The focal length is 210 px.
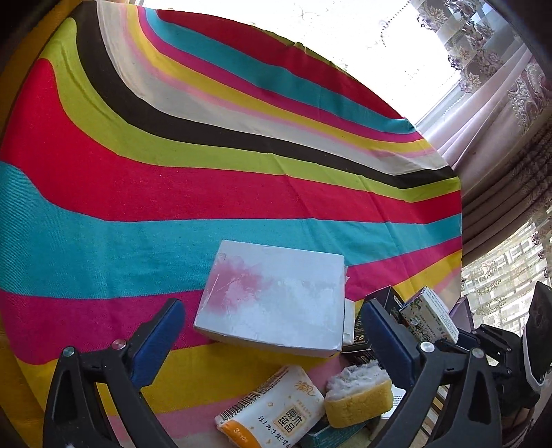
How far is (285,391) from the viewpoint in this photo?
0.385 ft

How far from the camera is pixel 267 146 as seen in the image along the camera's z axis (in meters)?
0.287

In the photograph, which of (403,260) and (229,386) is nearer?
(229,386)

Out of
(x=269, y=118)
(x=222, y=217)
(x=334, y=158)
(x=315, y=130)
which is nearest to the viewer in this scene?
(x=222, y=217)

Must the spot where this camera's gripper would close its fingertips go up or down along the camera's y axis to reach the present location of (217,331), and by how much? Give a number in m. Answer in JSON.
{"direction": "down", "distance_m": 0.019}

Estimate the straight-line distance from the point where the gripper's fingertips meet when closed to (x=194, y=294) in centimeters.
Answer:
6.3

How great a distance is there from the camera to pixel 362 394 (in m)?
0.103

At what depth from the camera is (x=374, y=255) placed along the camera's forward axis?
10.89 inches

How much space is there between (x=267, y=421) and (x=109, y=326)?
12.5cm

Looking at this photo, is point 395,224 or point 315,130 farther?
point 315,130

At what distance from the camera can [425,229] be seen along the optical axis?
17.84 inches

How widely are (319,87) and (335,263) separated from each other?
1.579 ft

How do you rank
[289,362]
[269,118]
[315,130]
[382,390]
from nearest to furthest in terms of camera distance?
[382,390] < [289,362] < [269,118] < [315,130]

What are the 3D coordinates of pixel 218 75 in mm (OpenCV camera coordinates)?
(-97, -297, 294)

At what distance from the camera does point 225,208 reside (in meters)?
0.203

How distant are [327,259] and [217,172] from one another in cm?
15.4

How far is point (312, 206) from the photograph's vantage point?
0.861ft

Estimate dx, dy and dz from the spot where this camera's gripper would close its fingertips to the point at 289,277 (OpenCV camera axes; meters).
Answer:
(0.011, -0.011, 0.001)

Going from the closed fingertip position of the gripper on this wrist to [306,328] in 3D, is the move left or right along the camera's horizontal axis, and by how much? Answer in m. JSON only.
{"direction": "right", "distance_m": 0.020}

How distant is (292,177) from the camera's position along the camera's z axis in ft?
0.902

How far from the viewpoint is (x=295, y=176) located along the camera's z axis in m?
0.280

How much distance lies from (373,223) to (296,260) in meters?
0.233

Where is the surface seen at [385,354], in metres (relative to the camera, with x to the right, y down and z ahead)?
(0.050, 0.051, 0.074)

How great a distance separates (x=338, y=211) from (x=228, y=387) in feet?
0.818

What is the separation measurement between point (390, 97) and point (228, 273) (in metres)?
0.739

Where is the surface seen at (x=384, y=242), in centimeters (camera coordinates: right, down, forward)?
(18.0, 0.6, 30.7)

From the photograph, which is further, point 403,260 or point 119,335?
point 403,260
